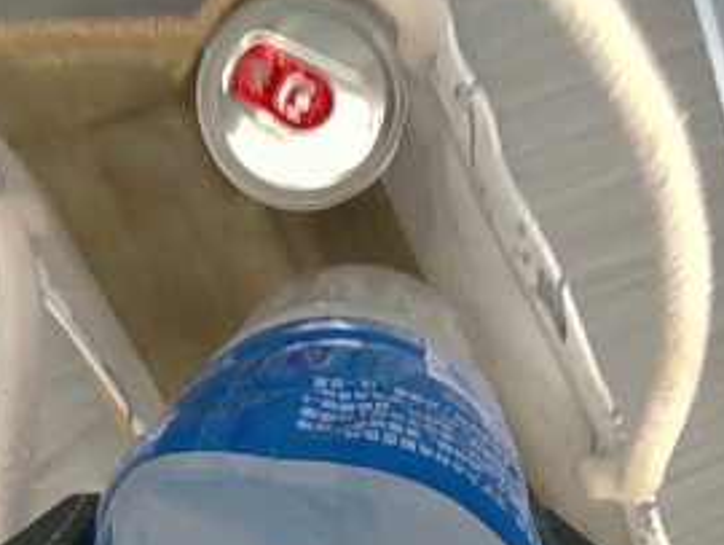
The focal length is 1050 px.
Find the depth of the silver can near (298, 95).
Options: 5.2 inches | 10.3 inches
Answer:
10.3 inches
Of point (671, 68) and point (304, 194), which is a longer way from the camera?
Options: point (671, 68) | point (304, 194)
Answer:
point (671, 68)
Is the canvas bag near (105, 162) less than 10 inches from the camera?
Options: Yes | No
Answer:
No
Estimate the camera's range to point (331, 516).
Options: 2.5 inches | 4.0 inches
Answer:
4.0 inches
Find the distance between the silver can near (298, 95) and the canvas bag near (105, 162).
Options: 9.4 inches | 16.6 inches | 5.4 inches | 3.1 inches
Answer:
5.4 inches
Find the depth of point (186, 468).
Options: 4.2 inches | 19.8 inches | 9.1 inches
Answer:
4.2 inches
